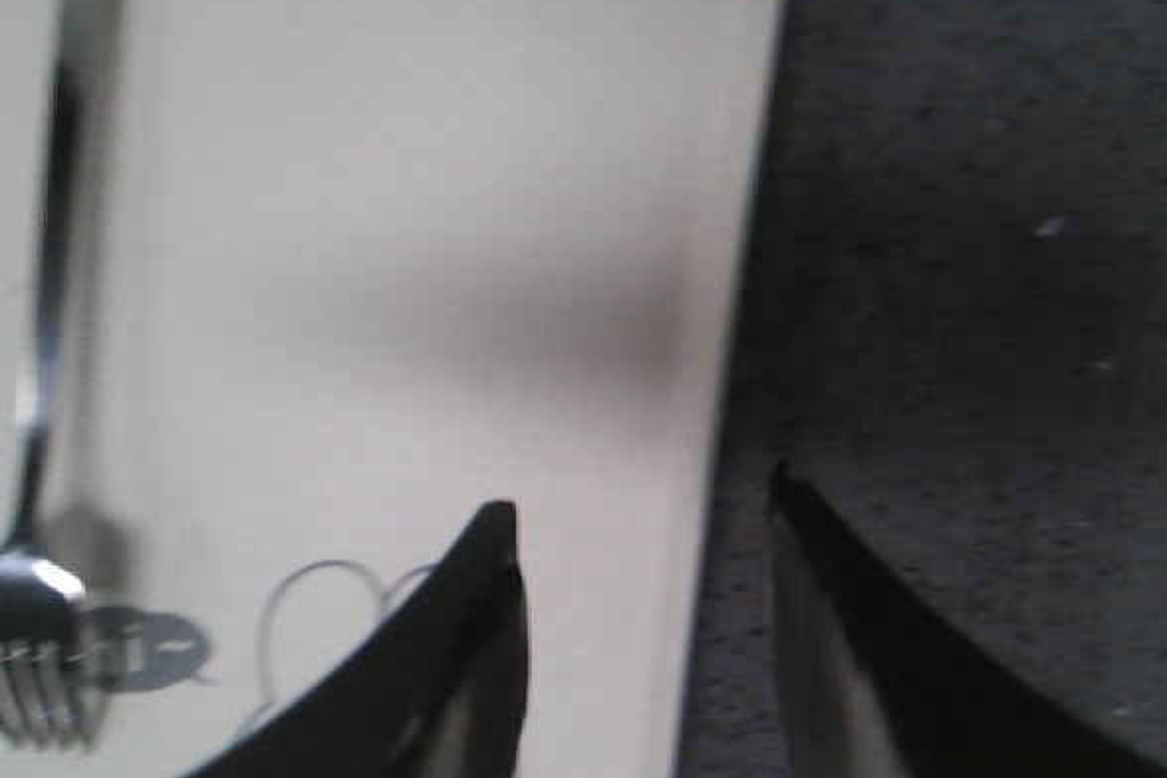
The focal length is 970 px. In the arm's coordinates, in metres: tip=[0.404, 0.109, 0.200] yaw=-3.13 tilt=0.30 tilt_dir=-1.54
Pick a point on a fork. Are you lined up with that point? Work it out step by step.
Fork: pixel (46, 667)
Spot straight below the gripper: (652, 432)
Gap right in the picture ≈ -0.126 m
Gap up in the picture ≈ -0.045 m
Picture right, in the arm's axes = (cos(yaw), sin(yaw)) = (cos(-3.13), sin(-3.13)) = (-1.000, -0.012)
Picture up, in the arm's axes = (-sin(yaw), cos(yaw)) = (0.012, -1.000)
Move = gap right · picture right + gap up · picture up = -0.126 · (-1.000, -0.012) + (-0.045) · (0.012, -1.000) = (0.125, 0.047) m
New position = tip + move = (0.404, 0.109) + (0.125, 0.047) = (0.529, 0.156) m
Distance to move = √(0.125² + 0.047²) = 0.134 m
Lined up (within 0.02 m)? 0.134 ≥ 0.02, so no
